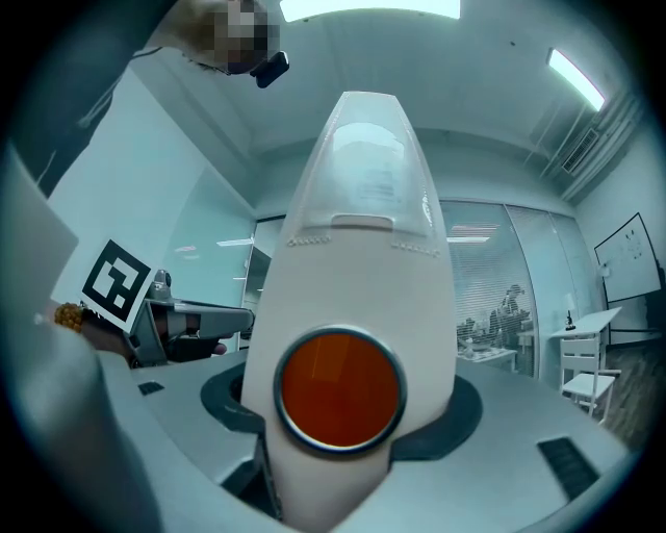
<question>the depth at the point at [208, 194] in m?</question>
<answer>1.11 metres.</answer>
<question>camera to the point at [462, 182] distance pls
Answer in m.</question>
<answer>1.44 metres.</answer>
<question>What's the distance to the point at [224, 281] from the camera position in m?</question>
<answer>1.31 metres.</answer>
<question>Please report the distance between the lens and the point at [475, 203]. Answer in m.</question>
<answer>1.33 metres.</answer>
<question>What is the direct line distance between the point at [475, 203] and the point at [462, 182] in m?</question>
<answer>0.33 metres.</answer>
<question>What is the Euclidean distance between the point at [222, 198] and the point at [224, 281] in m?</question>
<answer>0.81 metres.</answer>
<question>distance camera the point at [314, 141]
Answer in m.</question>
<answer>1.77 metres.</answer>
